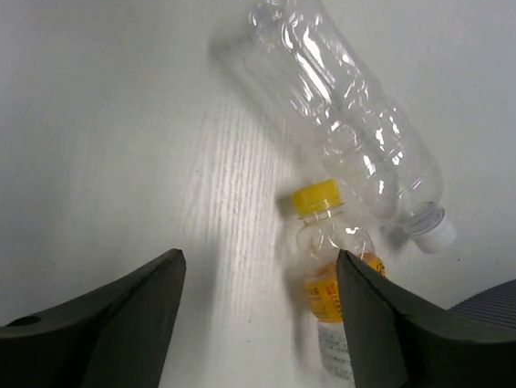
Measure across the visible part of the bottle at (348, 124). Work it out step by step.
Physical size ≈ 6.4 cm
Edges: (313, 153), (385, 95)
Size in pixels = √((385 - 313)² + (153 - 95)²) = 92 px
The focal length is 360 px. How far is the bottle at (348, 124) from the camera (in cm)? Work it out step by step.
Distance = focal length · physical size / size in pixels = 360 · 6.4 / 92 = 25.0 cm
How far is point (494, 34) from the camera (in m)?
0.339
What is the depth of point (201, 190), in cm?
24.1
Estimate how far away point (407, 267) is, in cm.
29.9
